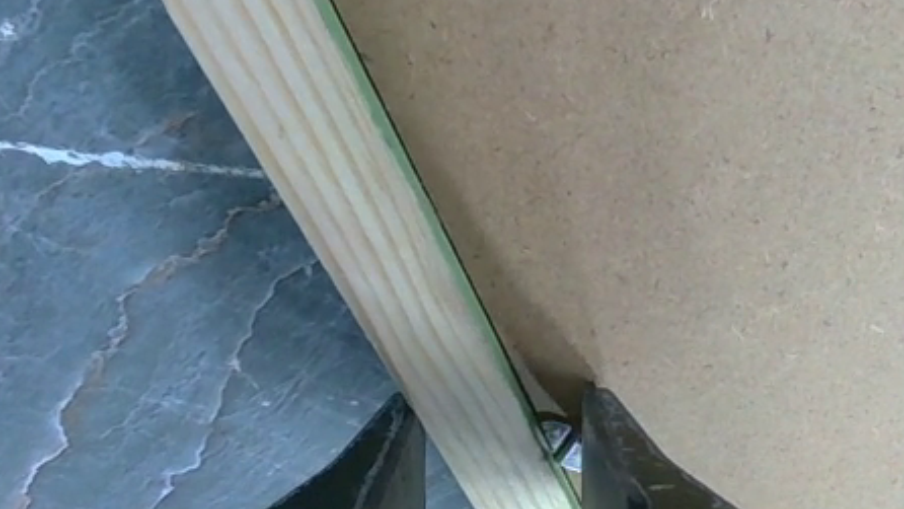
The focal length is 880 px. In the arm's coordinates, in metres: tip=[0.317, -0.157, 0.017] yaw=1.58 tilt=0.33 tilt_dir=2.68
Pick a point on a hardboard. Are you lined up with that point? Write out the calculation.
Hardboard: pixel (874, 92)
Where the gripper would land: (503, 408)
Error right in the image ~ 0.059 m
Error up in the image ~ 0.050 m
Image right, in the arm's axes = (cos(yaw), sin(yaw)) = (cos(1.58), sin(1.58)) = (-0.009, 1.000)
Image up, in the arm's axes = (-sin(yaw), cos(yaw)) = (-1.000, -0.009)
Move = error right * image right + error up * image up = 0.059 * (-0.009, 1.000) + 0.050 * (-1.000, -0.009) = (-0.051, 0.059) m
Goal = tip + move = (0.317, -0.157) + (-0.051, 0.059) = (0.266, -0.098) m
Length of the move = sqrt((-0.051)**2 + 0.059**2) = 0.078 m
Lined up (within 0.02 m)? 0.078 >= 0.02, so no
